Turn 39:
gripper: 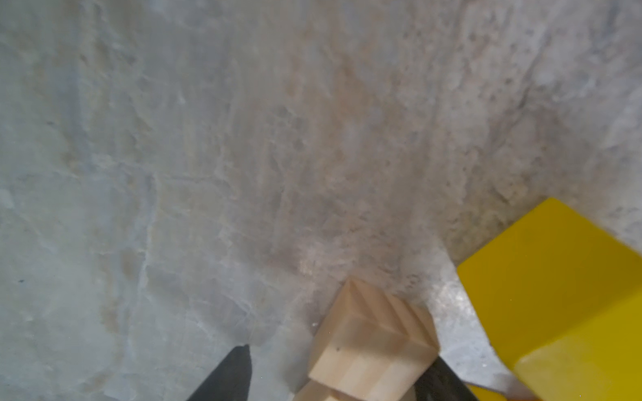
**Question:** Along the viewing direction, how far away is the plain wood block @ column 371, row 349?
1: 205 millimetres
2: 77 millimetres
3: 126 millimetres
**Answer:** 2

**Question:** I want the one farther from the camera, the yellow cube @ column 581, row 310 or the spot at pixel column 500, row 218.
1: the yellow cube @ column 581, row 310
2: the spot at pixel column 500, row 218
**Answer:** 2

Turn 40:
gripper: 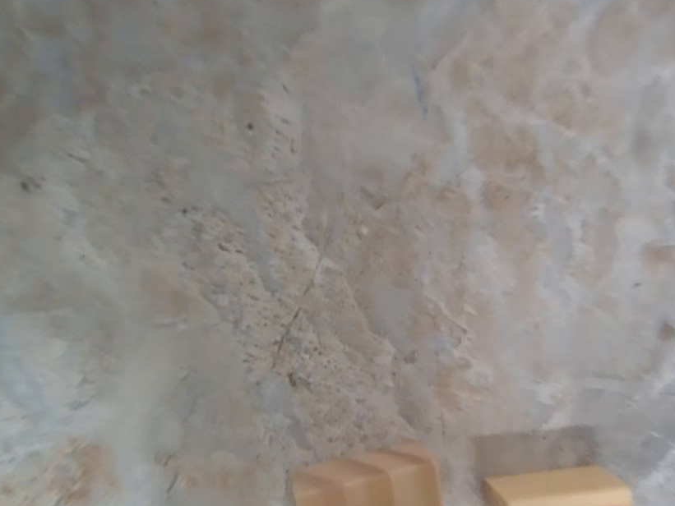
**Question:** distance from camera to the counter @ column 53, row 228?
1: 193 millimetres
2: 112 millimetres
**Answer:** 2

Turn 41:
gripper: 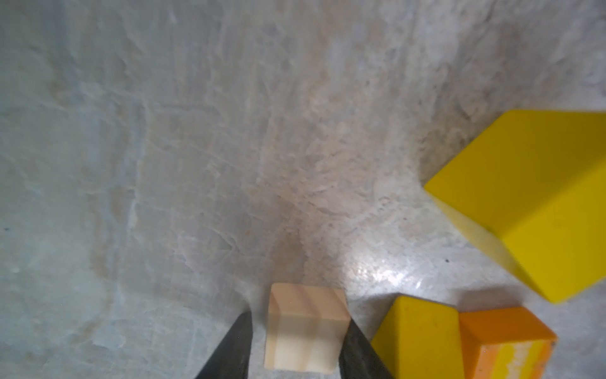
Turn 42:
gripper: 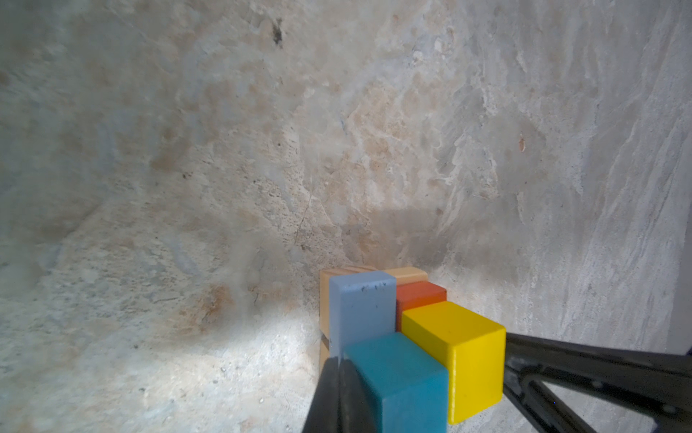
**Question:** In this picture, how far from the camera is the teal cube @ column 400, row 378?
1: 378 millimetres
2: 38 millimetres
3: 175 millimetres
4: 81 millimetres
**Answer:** 4

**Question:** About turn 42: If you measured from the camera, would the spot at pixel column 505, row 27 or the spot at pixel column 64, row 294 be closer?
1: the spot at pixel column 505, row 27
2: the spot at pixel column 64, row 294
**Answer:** 2

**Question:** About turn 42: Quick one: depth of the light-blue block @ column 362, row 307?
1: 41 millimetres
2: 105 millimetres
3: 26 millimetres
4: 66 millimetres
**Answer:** 2

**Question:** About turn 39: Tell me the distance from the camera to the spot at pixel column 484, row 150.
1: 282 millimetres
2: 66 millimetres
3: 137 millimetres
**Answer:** 2

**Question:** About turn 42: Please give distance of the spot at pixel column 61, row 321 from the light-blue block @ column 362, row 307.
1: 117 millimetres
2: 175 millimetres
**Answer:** 1

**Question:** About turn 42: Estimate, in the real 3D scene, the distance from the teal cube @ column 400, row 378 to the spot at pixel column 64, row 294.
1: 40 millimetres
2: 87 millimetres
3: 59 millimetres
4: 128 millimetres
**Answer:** 4

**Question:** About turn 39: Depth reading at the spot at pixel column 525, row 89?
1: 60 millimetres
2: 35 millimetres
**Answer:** 1

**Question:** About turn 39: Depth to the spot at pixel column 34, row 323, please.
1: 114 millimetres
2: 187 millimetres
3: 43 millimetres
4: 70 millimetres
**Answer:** 1

